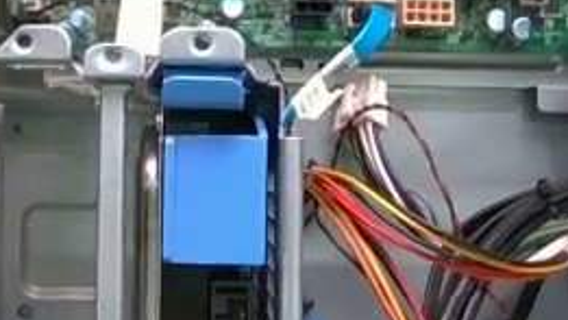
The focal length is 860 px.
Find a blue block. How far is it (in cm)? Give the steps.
Location: (214, 173)
Opposite edges: (213, 263), (217, 135)
Span in pixels = sqrt((217 - 213)^2 + (263 - 135)^2) = 128 px
True span ≈ 2.6 cm
Depth = focal length * true span / span in pixels = 860 * 2.6 / 128 = 17.5 cm
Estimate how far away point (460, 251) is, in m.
0.260
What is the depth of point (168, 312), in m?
0.179
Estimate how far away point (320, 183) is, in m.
0.286
